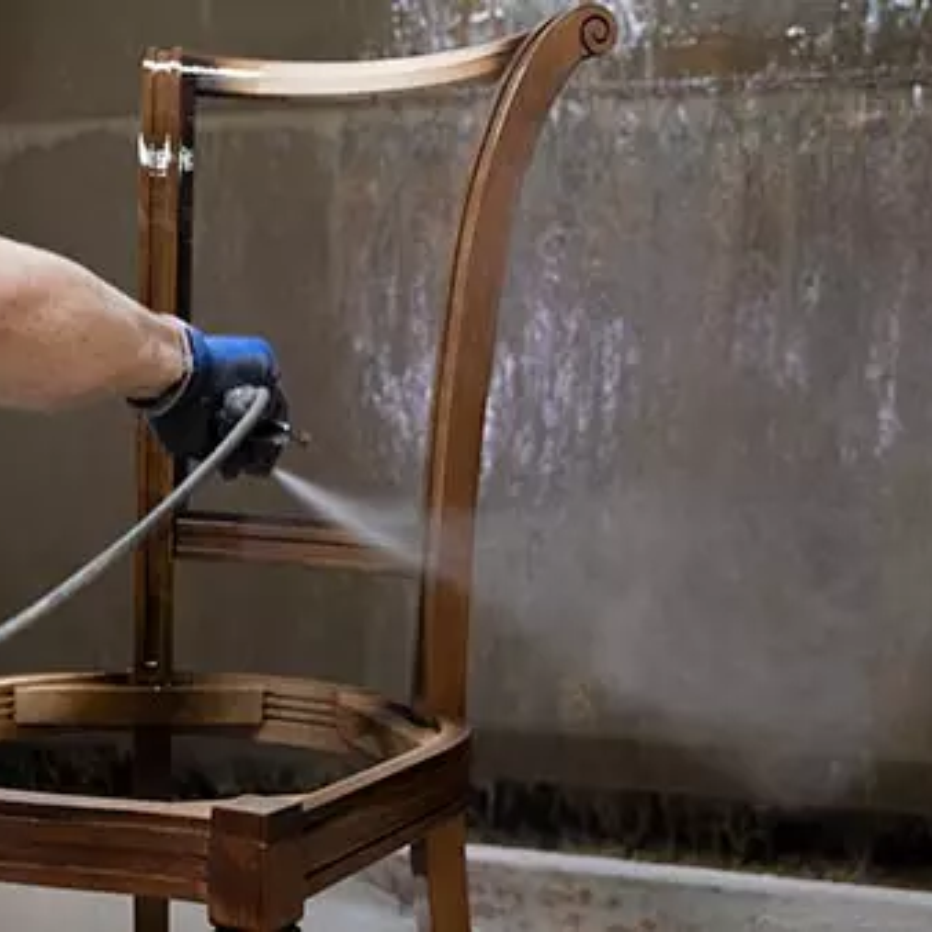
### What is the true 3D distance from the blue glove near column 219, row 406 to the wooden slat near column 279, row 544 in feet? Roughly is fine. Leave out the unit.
1

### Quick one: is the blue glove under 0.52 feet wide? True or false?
true

